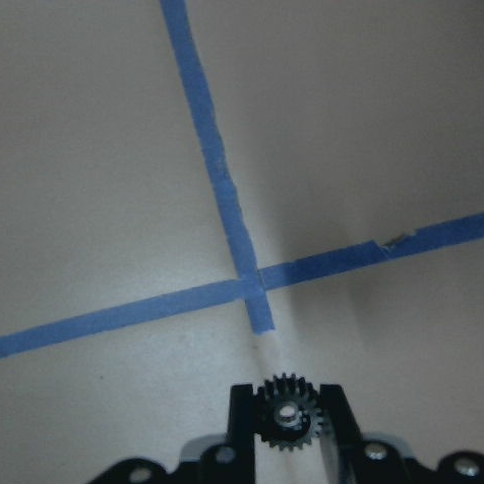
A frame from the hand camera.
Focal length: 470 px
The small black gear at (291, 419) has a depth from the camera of 5.9 inches.
